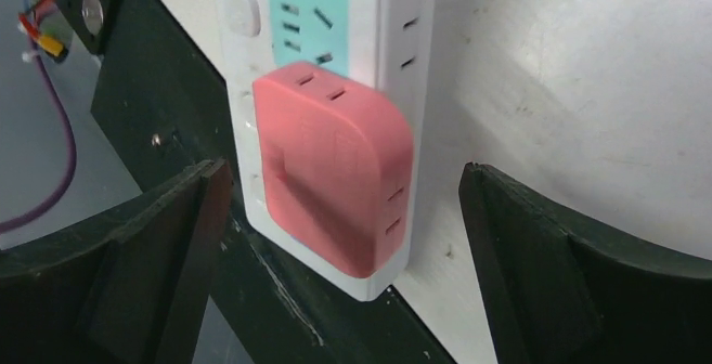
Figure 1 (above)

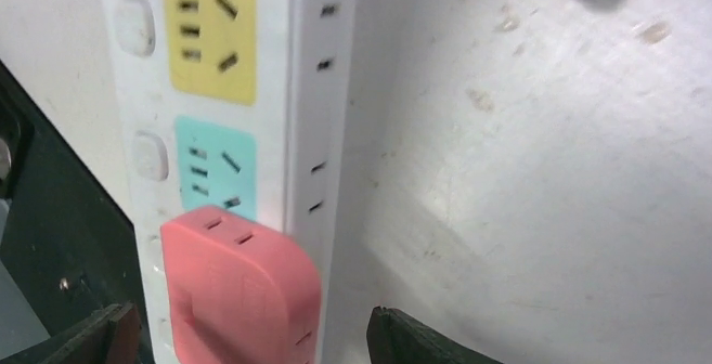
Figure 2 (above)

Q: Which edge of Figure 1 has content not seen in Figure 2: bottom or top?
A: bottom
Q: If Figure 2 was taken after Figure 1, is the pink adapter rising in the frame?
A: no
